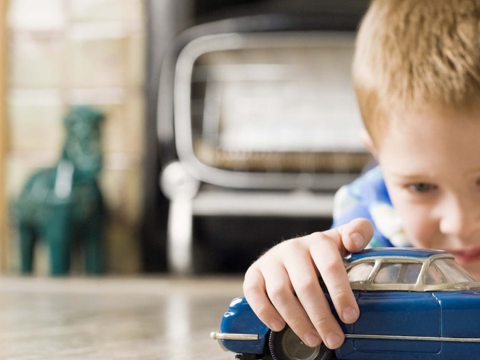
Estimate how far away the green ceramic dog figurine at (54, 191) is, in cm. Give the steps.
Endpoints: (82, 106), (88, 273)
True size ~ 21.1 cm
Size in pixels = sqrt((88 - 82)**2 + (273 - 106)**2) = 167 px
Focal length ~ 1910 px
Distance = focal length * true size / size in pixels = 1910 * 21.1 / 167 = 241.3 cm
